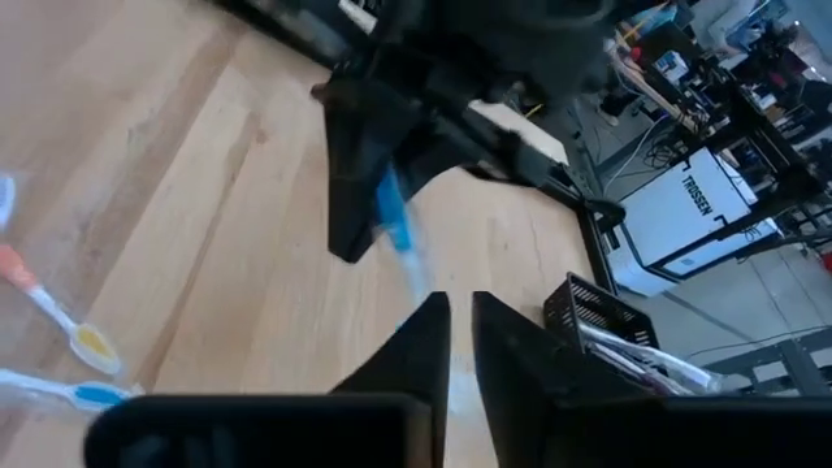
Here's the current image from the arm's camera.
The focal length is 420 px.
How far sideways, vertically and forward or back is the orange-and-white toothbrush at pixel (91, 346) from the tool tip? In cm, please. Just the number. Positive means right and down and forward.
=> [-19.4, 8.4, 10.0]
